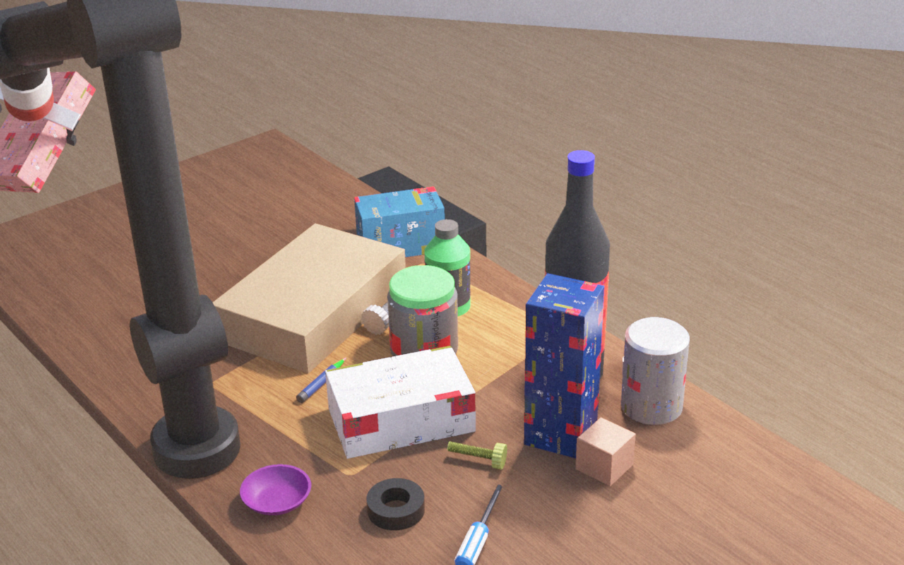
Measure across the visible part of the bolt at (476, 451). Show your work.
True size: about 7.1 cm
Opposite edges: (447, 445), (506, 457)
Size in pixels = sqrt((506 - 447)^2 + (457 - 445)^2) = 60 px
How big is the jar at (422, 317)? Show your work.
True size: about 10.8 cm
Opposite edges: (421, 265), (424, 350)
Size in pixels = sqrt((424 - 421)^2 + (350 - 265)^2) = 85 px
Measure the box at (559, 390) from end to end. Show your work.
True size: about 20.9 cm
Opposite edges: (556, 452), (566, 277)
Size in pixels = sqrt((566 - 556)^2 + (452 - 277)^2) = 175 px
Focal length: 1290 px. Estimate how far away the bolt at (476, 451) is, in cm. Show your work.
Distance from the camera = focal length * true size / size in pixels = 1290 * 7.1 / 60 = 152.7 cm
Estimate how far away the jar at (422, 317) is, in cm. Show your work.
Distance from the camera = focal length * true size / size in pixels = 1290 * 10.8 / 85 = 163.9 cm
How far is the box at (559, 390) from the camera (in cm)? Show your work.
Distance from the camera = focal length * true size / size in pixels = 1290 * 20.9 / 175 = 154.1 cm
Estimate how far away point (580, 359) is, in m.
1.41
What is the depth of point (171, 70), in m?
4.78
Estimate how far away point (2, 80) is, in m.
1.56
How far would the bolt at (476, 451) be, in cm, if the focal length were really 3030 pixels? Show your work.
Distance from the camera = focal length * true size / size in pixels = 3030 * 7.1 / 60 = 358.6 cm
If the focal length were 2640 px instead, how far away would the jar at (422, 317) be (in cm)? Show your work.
Distance from the camera = focal length * true size / size in pixels = 2640 * 10.8 / 85 = 335.4 cm
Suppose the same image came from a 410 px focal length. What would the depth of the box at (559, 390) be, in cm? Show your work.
Distance from the camera = focal length * true size / size in pixels = 410 * 20.9 / 175 = 49.0 cm
